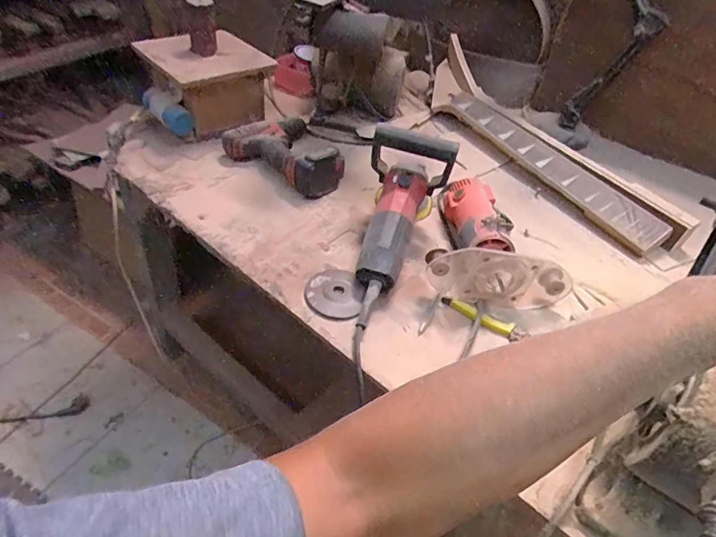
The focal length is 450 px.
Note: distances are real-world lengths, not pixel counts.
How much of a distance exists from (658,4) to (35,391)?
168.3 centimetres

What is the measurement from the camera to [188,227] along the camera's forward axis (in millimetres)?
689

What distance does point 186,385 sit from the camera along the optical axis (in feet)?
4.307

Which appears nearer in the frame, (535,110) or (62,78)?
(535,110)

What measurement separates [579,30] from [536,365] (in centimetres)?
101.1

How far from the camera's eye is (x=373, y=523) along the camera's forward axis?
0.785 feet

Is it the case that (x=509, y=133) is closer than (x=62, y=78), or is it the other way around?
(x=509, y=133)

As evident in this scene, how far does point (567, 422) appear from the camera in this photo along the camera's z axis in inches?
9.57

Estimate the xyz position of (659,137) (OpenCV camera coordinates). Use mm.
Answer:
(641, -278, 964)

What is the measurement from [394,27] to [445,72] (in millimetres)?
299

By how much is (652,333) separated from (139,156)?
84.7cm

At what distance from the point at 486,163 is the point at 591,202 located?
21.0cm

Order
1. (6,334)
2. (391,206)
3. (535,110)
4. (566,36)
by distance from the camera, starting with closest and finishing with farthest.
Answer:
1. (391,206)
2. (566,36)
3. (535,110)
4. (6,334)

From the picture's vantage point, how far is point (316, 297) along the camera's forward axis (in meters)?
0.613

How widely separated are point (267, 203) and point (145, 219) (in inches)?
28.86

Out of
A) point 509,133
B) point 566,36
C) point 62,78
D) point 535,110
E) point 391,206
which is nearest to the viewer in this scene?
point 391,206

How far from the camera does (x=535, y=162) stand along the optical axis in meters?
0.865

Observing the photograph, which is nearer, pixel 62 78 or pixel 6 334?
pixel 6 334

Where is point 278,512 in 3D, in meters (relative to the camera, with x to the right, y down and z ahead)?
(-0.038, 0.118, 0.218)

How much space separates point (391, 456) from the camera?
0.245 m

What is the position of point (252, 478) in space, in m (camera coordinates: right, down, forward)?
(-0.053, 0.106, 0.230)

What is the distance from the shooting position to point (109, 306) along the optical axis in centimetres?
145.8

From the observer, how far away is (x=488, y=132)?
931 millimetres
